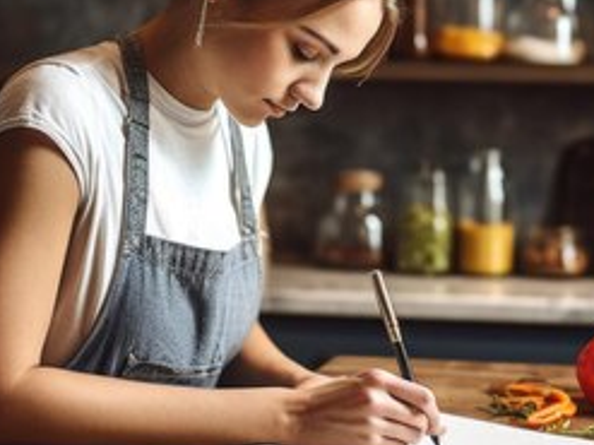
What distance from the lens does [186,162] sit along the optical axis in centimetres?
190

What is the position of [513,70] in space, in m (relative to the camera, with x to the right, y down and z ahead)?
(0.56, -0.39, 3.24)

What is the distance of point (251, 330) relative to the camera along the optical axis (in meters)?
2.07

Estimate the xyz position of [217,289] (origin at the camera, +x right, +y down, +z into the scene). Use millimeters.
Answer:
(-118, 101, 1924)

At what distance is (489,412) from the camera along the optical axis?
1.70 metres

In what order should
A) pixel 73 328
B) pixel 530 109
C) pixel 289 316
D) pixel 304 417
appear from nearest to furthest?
pixel 304 417 → pixel 73 328 → pixel 289 316 → pixel 530 109

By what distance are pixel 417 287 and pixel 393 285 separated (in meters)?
0.08

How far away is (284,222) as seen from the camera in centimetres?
378

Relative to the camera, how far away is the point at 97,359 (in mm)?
1813

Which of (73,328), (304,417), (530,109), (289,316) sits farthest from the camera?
(530,109)

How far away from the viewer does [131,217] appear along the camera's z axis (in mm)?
1781

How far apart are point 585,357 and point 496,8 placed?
6.14ft

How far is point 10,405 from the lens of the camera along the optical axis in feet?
4.88

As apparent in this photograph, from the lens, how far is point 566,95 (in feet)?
11.7

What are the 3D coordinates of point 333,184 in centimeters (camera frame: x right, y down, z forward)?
(11, -11, 371)

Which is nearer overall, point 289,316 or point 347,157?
point 289,316

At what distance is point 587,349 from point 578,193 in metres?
1.87

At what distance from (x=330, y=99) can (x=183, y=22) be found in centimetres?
192

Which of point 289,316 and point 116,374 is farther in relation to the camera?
point 289,316

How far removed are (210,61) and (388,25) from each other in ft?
0.94

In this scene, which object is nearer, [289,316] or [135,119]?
[135,119]

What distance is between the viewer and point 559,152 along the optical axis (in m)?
3.57

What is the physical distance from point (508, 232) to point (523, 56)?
47cm
